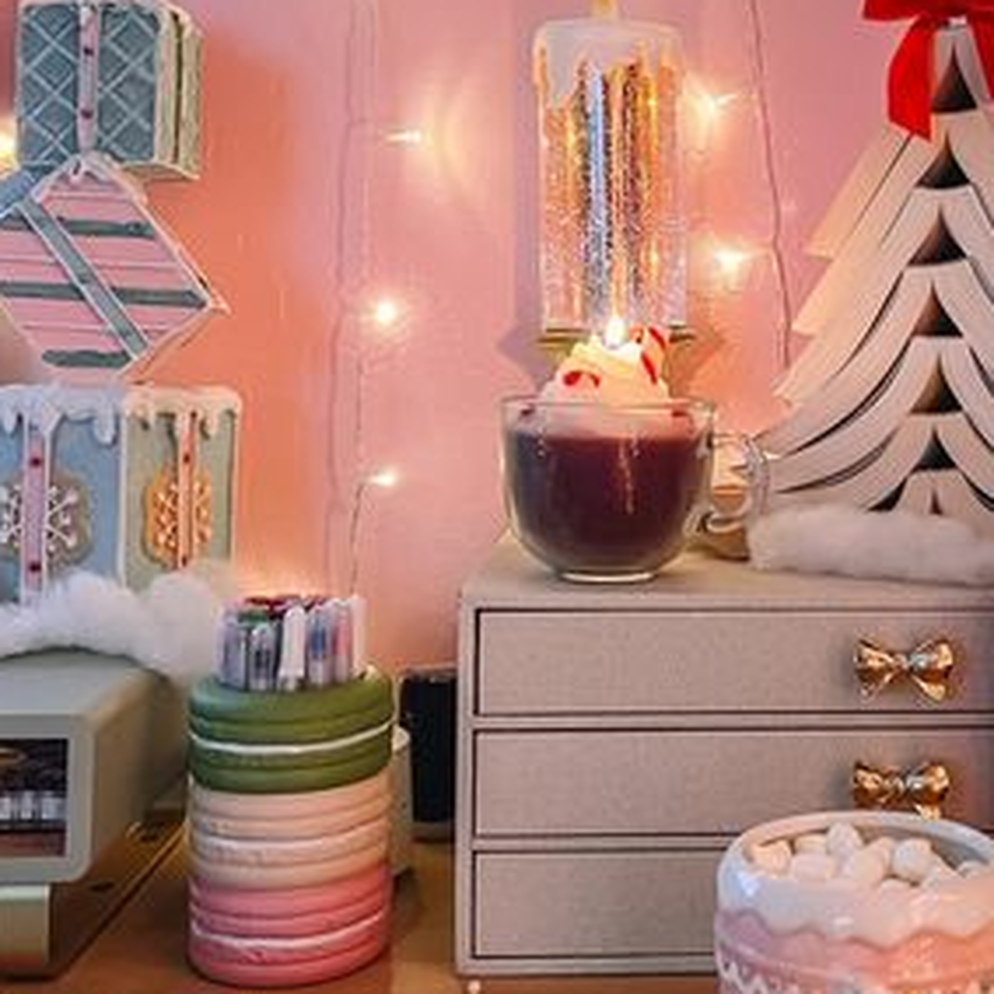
From where the picture was taken, the small wrapped present at (92, 481) is about 123.6 cm away.
The span of the stacked pastel container from edge to edge is 8.9 cm.
The depth of the stacked pastel container is 110.3 cm.
Physically, the stacked pastel container is about 13.2 cm in length.
